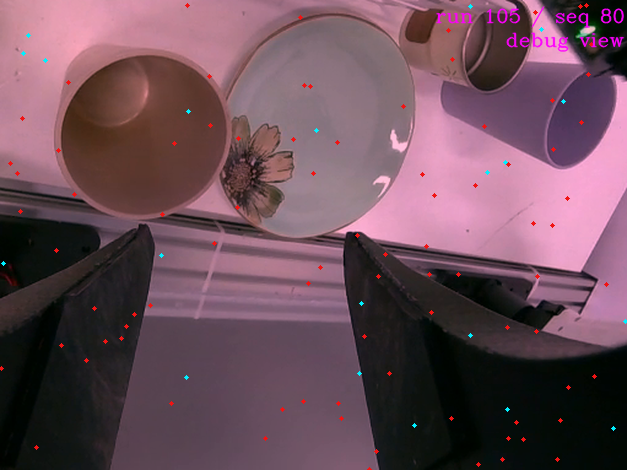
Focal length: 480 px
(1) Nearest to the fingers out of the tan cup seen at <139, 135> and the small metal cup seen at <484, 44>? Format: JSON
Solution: {"value": "tan cup"}
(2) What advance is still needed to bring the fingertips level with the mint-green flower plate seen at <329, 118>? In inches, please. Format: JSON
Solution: {"value_in": 9.2}
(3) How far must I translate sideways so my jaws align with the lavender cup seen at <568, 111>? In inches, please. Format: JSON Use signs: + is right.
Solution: {"right_in": 11.0}
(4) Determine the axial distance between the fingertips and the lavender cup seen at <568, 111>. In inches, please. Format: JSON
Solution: {"value_in": 9.8}
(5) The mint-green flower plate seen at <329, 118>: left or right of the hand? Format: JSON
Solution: {"value": "right"}
